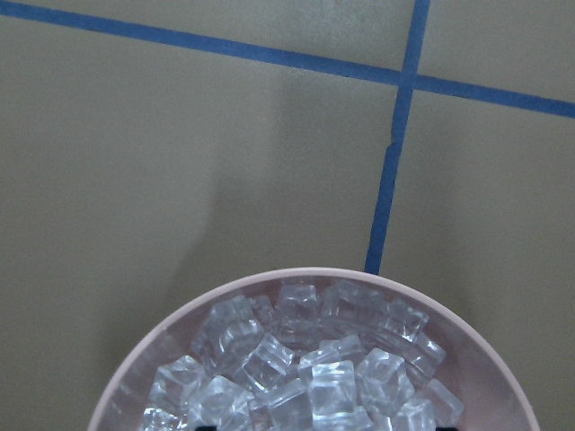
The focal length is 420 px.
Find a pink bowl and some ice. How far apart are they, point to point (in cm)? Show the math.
Pink bowl: pixel (473, 372), depth ≈ 20.2 cm
Ice: pixel (384, 385), depth ≈ 20.9 cm
Offset across the image ≈ 4.3 cm
Depth offset = 20.9 − 20.2 = 0.7 cm
Straight-line distance = √(offset across the image² + depth offset²) = √(4.3² + 0.7²) = 4.4 cm
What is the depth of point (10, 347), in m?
0.276
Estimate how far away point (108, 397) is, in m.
0.176
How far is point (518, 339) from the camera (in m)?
0.273
